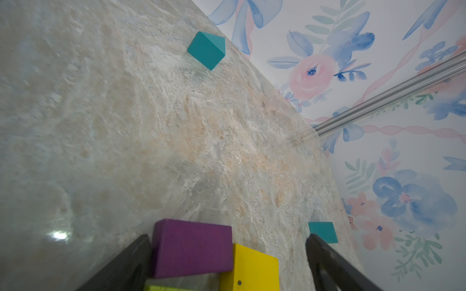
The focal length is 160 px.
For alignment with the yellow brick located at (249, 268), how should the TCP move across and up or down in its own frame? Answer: right: 1.6 centimeters / down: 5.4 centimeters
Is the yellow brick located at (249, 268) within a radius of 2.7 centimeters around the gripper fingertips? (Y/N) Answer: N
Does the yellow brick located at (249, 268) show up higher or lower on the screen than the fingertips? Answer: lower
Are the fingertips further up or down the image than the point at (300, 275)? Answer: up
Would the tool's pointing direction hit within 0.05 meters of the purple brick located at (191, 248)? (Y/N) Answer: Y
